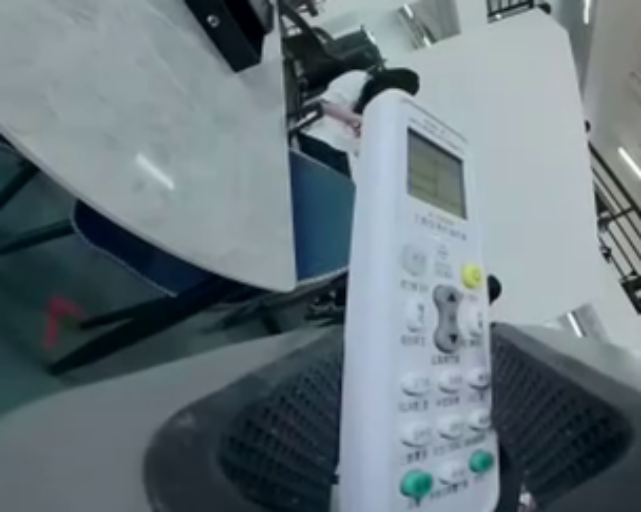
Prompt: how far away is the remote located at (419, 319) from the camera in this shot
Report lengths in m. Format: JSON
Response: {"result_m": 0.10}

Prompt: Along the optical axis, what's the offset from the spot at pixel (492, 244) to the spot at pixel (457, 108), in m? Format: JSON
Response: {"result_m": 0.47}

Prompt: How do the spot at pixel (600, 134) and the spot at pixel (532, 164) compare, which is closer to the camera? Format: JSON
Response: {"result": "spot at pixel (532, 164)"}

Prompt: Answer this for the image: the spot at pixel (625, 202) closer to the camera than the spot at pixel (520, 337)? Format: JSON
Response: {"result": false}

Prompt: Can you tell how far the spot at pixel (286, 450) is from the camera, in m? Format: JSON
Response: {"result_m": 0.09}

